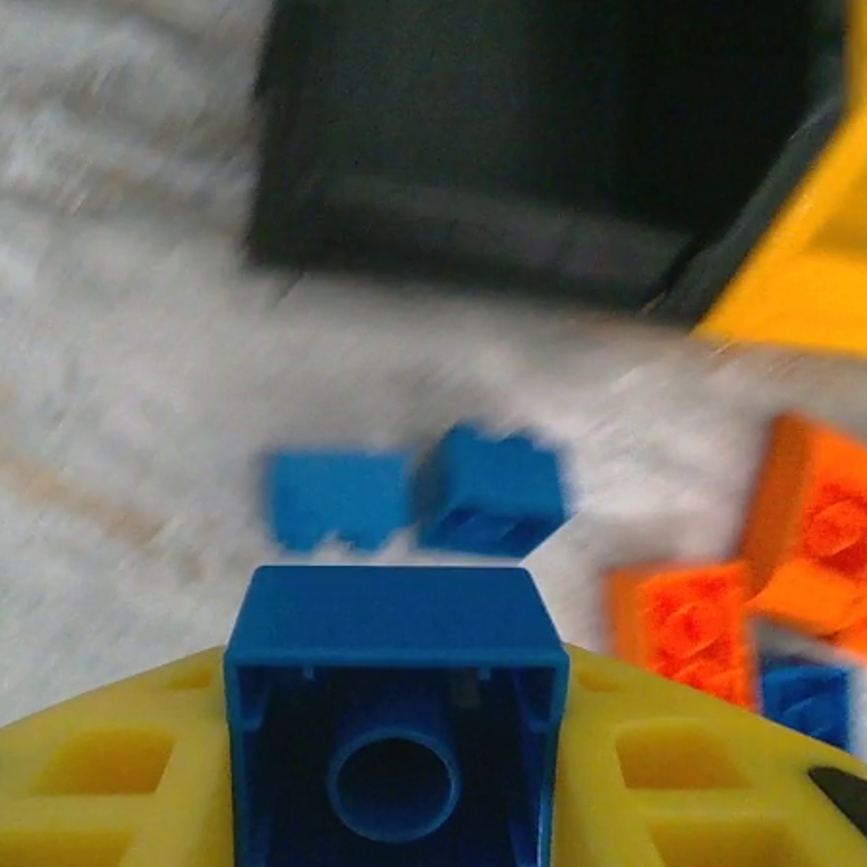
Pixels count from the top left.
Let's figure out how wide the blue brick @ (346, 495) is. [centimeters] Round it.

Side to side, the width of the blue brick @ (346, 495) is about 2 cm.

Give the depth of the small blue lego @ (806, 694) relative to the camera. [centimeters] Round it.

The depth of the small blue lego @ (806, 694) is 22 cm.

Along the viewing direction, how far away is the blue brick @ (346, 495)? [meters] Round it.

The blue brick @ (346, 495) has a depth from the camera of 0.17 m.

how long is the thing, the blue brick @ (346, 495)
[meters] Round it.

A ruler laid along the blue brick @ (346, 495) would read about 0.03 m.

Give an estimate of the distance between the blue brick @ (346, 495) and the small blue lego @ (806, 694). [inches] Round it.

From the blue brick @ (346, 495) to the small blue lego @ (806, 694) it is 6 in.

